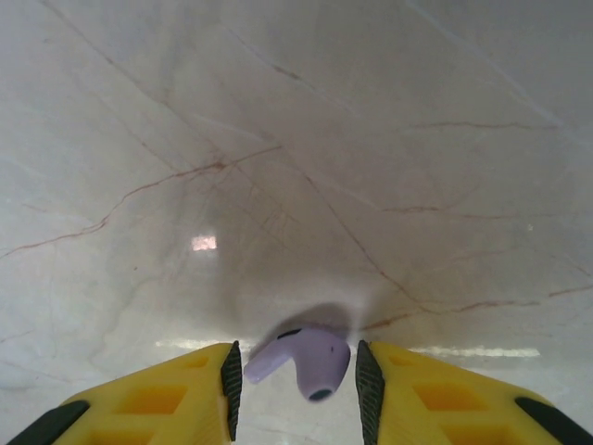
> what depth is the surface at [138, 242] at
9 centimetres
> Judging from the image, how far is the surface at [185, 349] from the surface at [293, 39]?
9 centimetres
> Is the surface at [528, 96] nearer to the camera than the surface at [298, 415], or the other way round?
The surface at [528, 96]
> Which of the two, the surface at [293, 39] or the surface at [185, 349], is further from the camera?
The surface at [185, 349]
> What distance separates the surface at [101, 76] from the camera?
7 centimetres
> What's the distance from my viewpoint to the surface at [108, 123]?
8 centimetres
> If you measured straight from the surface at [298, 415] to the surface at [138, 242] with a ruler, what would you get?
7 centimetres
